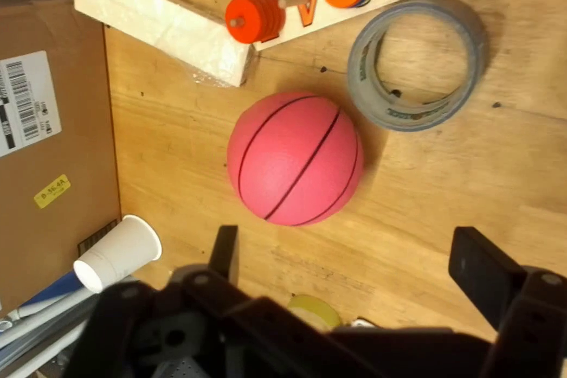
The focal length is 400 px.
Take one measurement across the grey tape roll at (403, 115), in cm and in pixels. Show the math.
Actual size ≈ 8.6 cm
Opposite edges: (364, 29), (470, 94)
Apparent size = √((470 − 364)² + (94 − 29)²) = 124 px
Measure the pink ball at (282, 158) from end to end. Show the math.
Actual size ≈ 11.3 cm
Opposite edges: (227, 158), (362, 158)
Apparent size = 362 − 227 = 135 px
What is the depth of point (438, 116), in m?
0.29
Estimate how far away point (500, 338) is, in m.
0.09
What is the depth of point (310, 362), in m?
0.08
